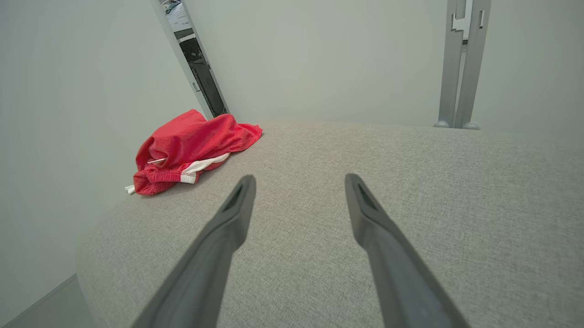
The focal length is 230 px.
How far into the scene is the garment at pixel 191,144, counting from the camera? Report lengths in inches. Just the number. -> 15.7
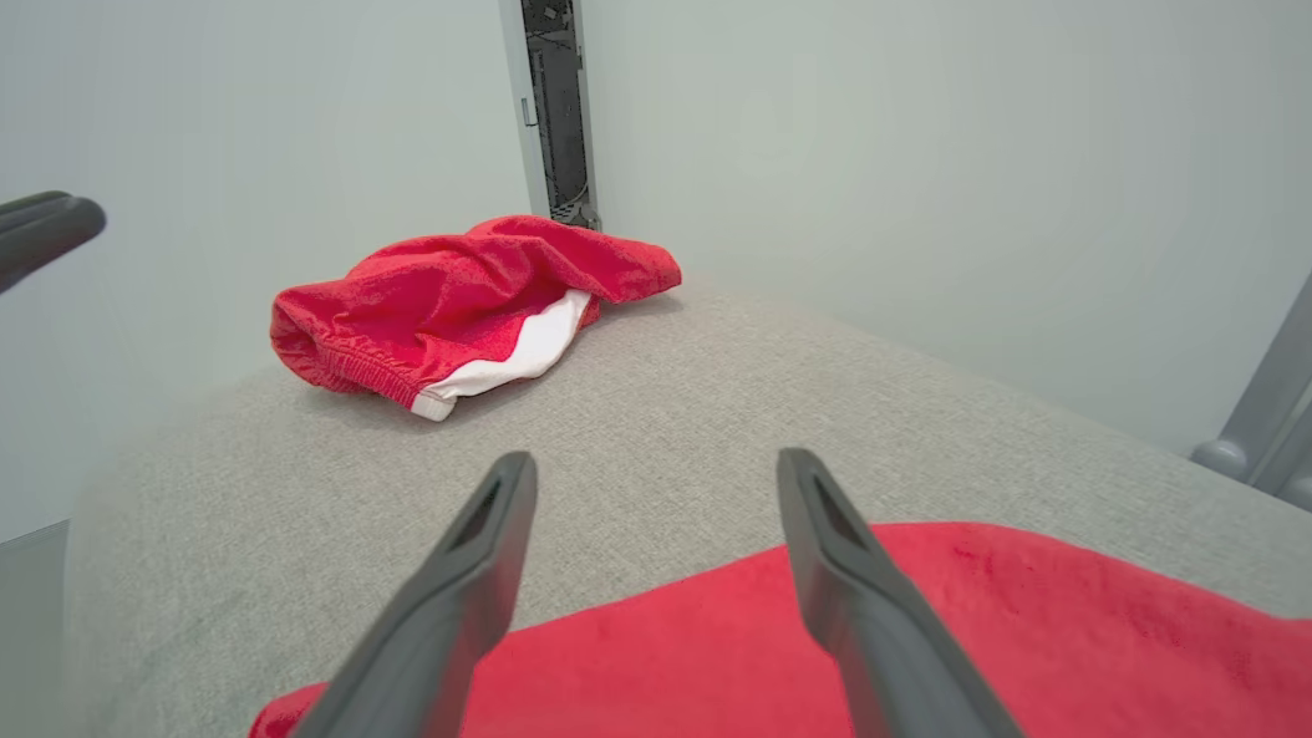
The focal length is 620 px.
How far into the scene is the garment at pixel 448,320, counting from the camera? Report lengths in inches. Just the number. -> 15.8
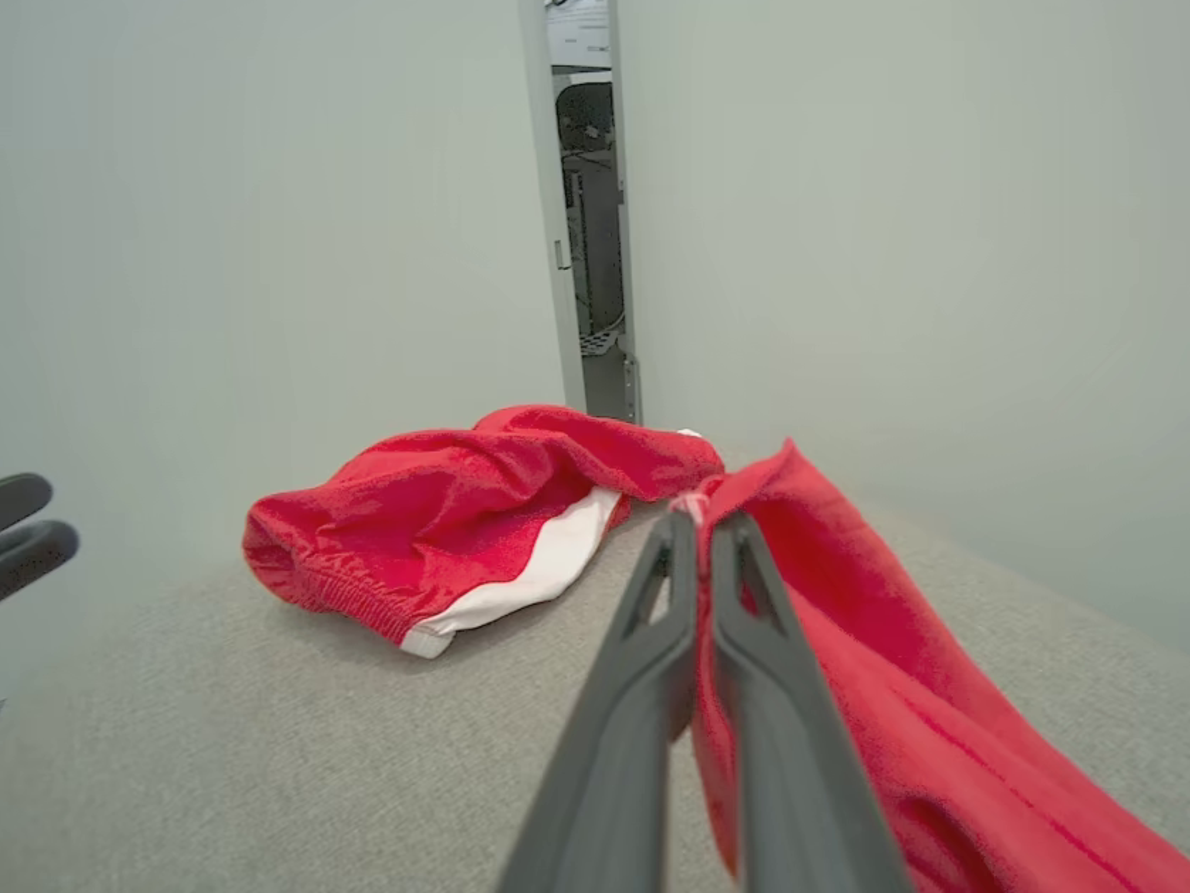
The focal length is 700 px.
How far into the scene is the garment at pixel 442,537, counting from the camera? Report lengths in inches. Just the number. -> 15.4
